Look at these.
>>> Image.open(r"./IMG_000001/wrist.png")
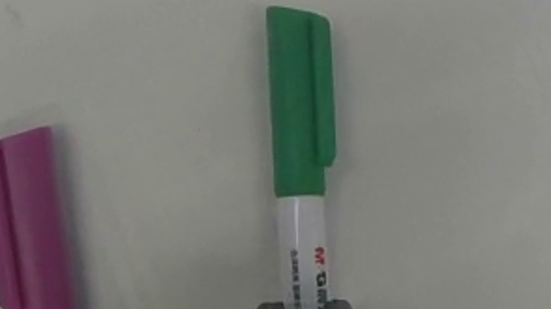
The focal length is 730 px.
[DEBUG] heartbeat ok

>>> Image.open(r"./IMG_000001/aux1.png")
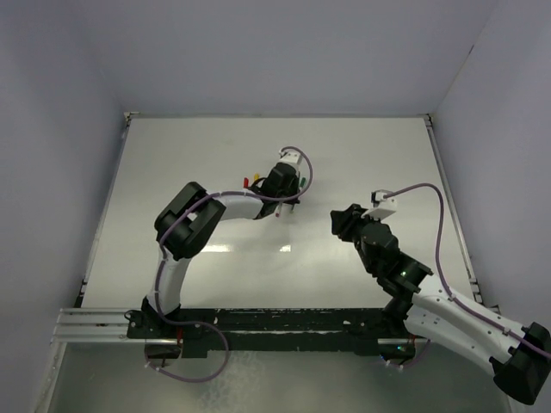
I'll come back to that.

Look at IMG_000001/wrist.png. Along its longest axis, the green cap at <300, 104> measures 39 millimetres.
